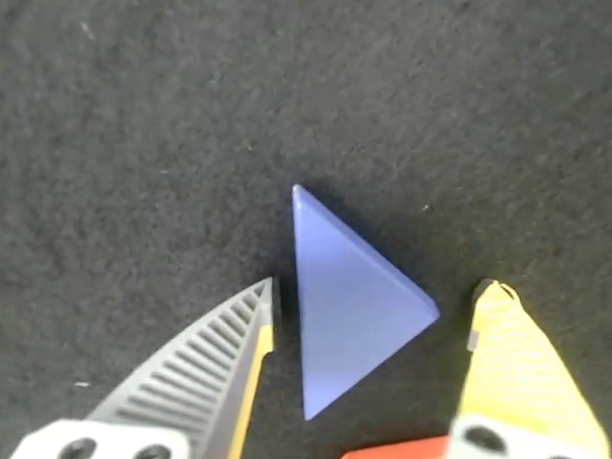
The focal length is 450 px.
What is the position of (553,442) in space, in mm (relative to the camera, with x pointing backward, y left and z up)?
(-73, -39, -34)

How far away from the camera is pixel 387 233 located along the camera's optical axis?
0.355ft

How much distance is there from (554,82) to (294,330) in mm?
84

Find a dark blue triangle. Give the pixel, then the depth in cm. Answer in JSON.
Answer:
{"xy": [344, 303], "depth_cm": 11.2}

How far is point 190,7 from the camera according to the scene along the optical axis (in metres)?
0.085

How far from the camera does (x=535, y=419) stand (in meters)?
0.081

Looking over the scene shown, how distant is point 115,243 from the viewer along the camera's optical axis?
0.353 ft

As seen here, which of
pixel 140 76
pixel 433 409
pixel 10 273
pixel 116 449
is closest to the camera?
pixel 116 449

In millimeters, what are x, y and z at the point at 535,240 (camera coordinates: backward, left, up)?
(-110, -55, -3)

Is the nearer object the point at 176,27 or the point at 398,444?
the point at 176,27

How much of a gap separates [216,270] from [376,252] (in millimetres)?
40

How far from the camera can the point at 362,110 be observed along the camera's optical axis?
0.094 metres

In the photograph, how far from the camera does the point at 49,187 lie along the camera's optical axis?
10.1cm

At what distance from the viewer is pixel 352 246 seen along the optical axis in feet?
0.343

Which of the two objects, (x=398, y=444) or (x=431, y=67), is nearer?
(x=431, y=67)

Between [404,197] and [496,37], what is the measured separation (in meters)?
0.037

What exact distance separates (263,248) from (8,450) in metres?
0.109

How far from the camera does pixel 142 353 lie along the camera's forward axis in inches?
4.84
